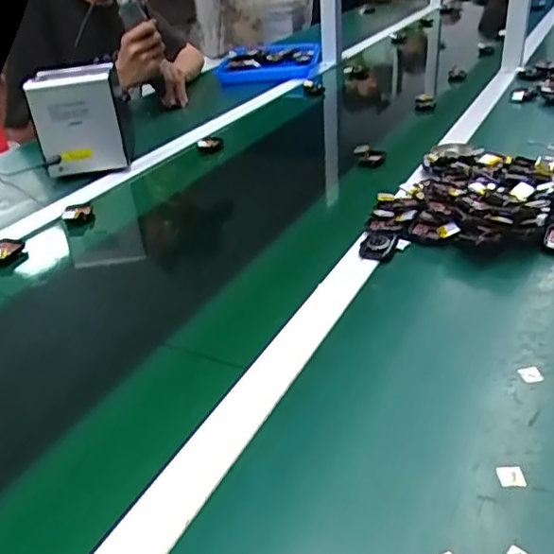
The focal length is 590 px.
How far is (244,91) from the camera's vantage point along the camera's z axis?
1.489 m

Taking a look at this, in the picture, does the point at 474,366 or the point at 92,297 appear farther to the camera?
the point at 92,297

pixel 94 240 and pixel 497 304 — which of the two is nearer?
pixel 497 304

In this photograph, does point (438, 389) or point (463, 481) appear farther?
point (438, 389)

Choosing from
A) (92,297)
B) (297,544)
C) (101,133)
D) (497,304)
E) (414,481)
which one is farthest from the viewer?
(92,297)

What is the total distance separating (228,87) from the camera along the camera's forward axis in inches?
58.10

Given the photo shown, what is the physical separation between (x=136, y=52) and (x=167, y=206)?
36.0cm

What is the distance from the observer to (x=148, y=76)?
1.184m

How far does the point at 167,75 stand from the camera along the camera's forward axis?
4.134 feet

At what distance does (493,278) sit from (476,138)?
2.093 feet

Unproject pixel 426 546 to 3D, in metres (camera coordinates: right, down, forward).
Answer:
(0.090, 0.162, 0.354)

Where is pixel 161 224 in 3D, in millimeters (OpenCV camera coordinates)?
(-267, -121, 1362)

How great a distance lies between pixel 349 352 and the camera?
52.2cm

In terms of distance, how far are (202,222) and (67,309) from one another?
391 mm

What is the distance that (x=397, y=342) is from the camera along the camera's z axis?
528 millimetres

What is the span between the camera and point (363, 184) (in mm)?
896

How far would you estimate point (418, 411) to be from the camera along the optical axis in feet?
1.494

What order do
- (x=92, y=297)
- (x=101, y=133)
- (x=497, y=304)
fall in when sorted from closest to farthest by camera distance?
(x=497, y=304), (x=101, y=133), (x=92, y=297)

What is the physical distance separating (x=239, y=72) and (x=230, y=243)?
43.7 cm

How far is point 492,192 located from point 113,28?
0.977 m

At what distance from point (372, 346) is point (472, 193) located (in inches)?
9.59

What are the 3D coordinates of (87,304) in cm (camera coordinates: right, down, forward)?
(-39.0, 5.7, 121.6)

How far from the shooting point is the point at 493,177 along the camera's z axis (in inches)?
28.10
